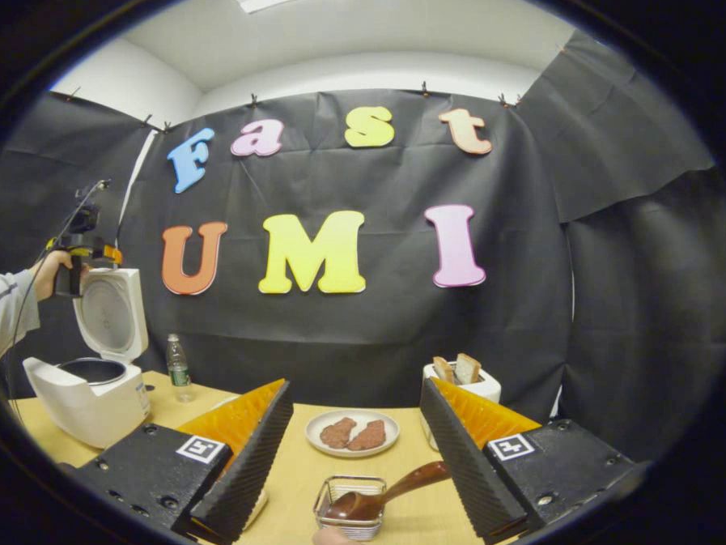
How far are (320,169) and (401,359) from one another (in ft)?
2.626

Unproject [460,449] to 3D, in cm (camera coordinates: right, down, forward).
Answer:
(4.1, 7.9, 7.4)

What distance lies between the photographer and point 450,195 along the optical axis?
0.826 metres

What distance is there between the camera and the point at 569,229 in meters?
0.693

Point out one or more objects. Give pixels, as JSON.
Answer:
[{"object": "lid", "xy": [109, 313]}]

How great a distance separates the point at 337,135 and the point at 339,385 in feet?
3.463

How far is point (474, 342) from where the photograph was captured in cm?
72.2

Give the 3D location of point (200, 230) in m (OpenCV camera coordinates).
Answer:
(-0.616, -0.189, 0.829)

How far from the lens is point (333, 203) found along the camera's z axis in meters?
0.869

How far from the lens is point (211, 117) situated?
913mm

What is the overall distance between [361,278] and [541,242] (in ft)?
2.157

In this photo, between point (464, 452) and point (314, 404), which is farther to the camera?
point (314, 404)

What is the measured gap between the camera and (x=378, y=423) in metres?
0.501

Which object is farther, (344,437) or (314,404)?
(314,404)

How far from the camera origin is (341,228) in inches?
33.37

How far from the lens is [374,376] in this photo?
735mm

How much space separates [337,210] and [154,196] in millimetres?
831

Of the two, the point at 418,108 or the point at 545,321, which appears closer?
the point at 545,321
